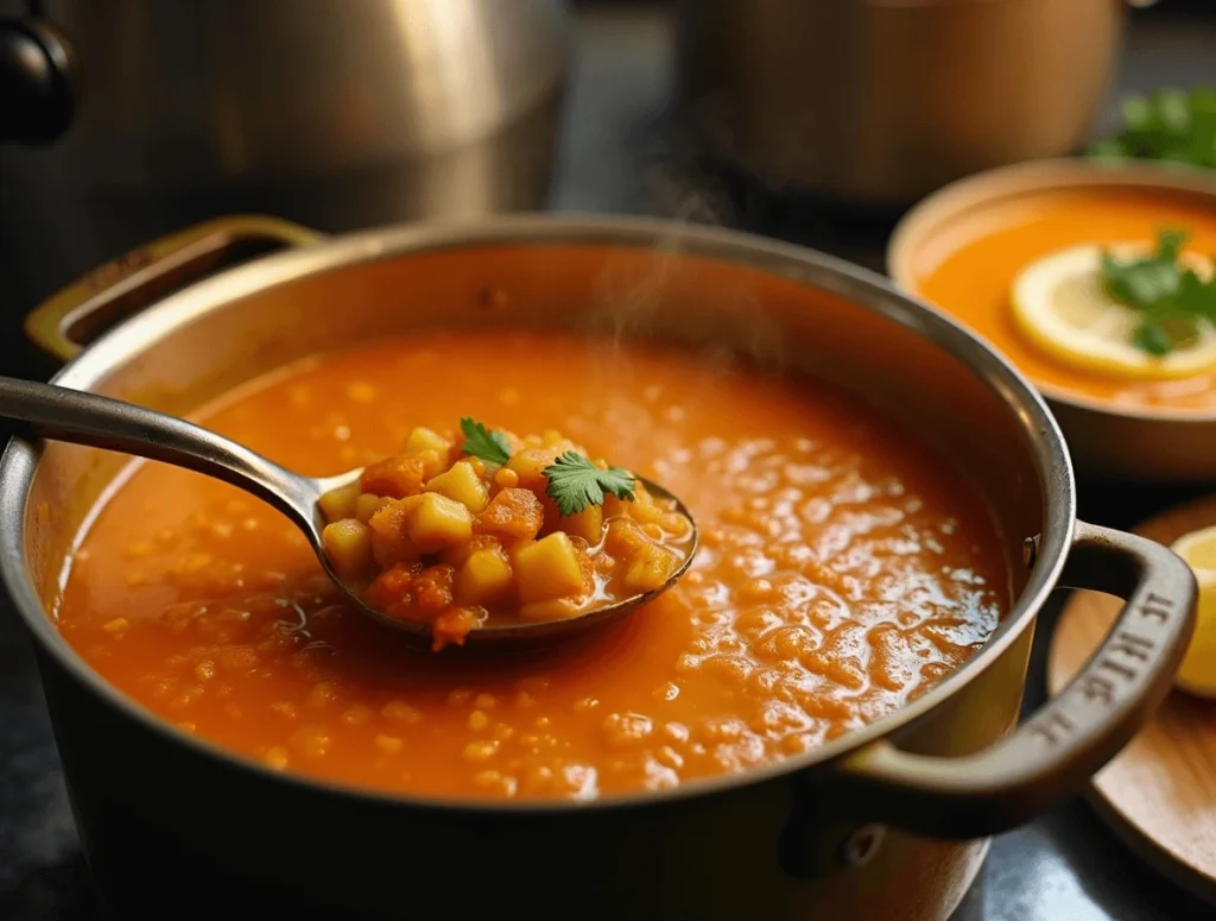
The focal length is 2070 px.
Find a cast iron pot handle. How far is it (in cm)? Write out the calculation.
Position in the image: (1059, 719)
Edge pixels: (916, 831), (1194, 575)
Apparent size = sqrt((1194 - 916)^2 + (831 - 575)^2) = 378 px
True size ≈ 7.3 cm
Depth = focal length * true size / apparent size = 2070 * 7.3 / 378 = 40.0 cm
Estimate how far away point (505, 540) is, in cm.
48.3
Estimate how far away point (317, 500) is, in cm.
51.8
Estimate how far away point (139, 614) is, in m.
0.51
